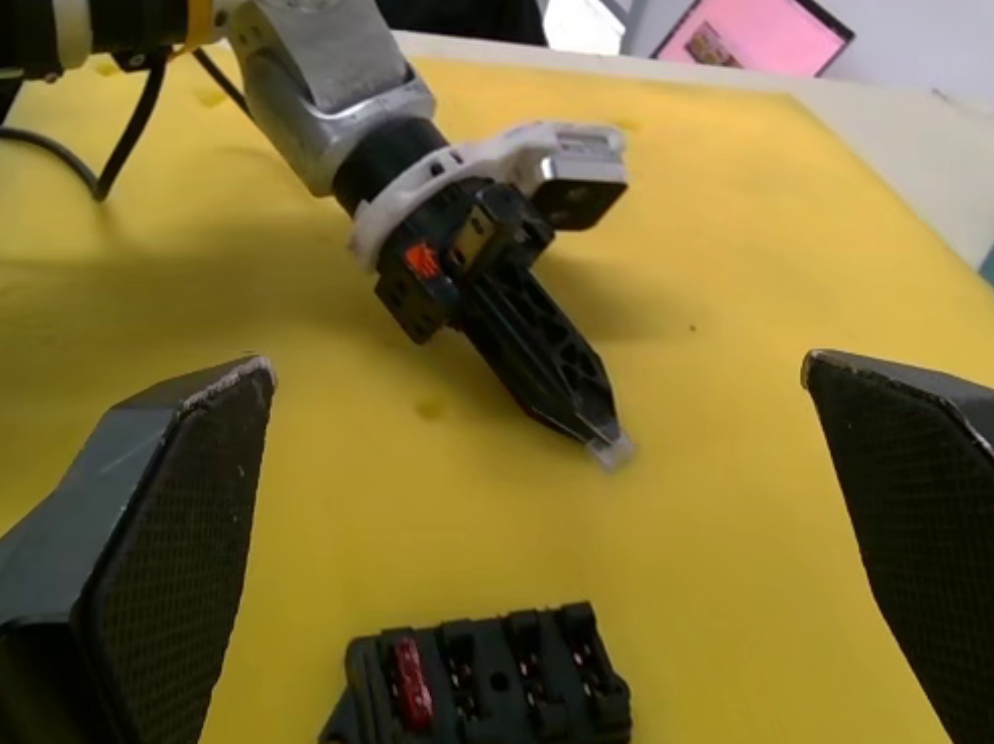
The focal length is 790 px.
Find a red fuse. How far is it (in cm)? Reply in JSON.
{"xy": [416, 698], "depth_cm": 17.2}
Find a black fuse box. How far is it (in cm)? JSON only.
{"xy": [505, 708], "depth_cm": 18.3}
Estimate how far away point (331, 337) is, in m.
0.300
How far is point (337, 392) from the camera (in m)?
0.280
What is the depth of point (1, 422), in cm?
24.3
